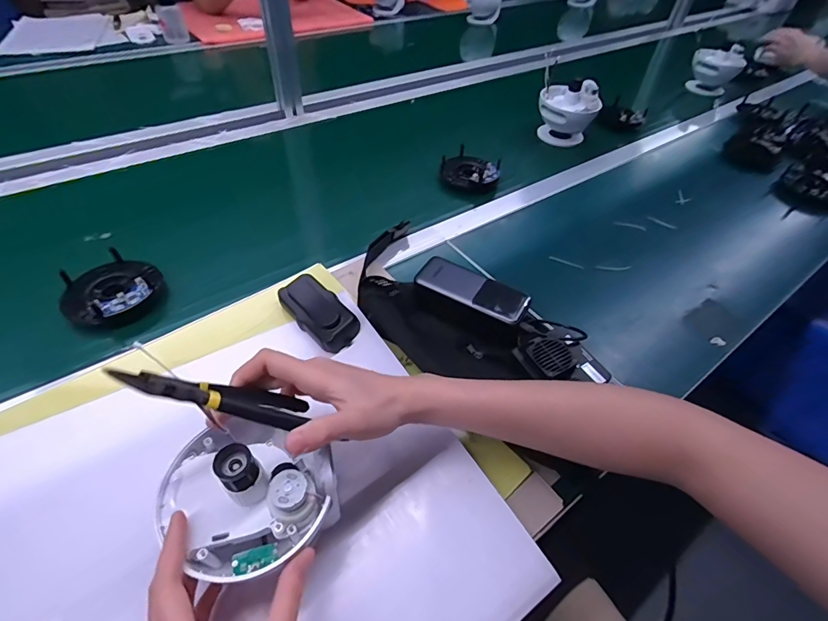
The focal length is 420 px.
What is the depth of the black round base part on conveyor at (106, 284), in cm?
49.7
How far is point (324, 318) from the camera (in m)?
0.47
